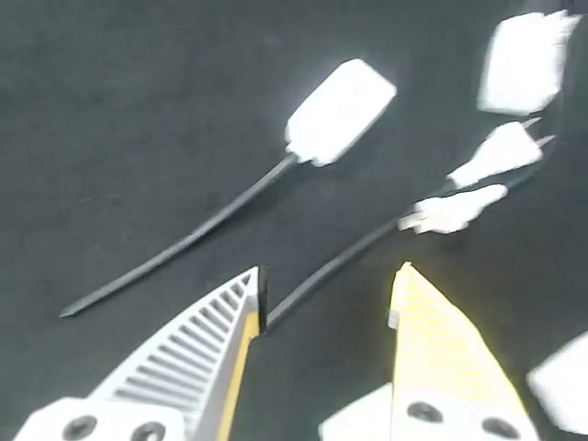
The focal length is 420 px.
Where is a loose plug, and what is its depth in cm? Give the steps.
Pixel: (501, 152)
Endpoints: (489, 135), (503, 172)
Apparent span = √((503 − 489)² + (172 − 135)²) = 40 px
Physical span ≈ 2.1 cm
Depth = focal length × physical span / apparent span = 420 × 2.1 / 40 = 22.1 cm
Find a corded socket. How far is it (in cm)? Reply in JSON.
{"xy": [340, 110], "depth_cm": 20.7}
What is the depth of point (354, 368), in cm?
19.6
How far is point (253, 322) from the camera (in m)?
0.114
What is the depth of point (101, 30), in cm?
22.9
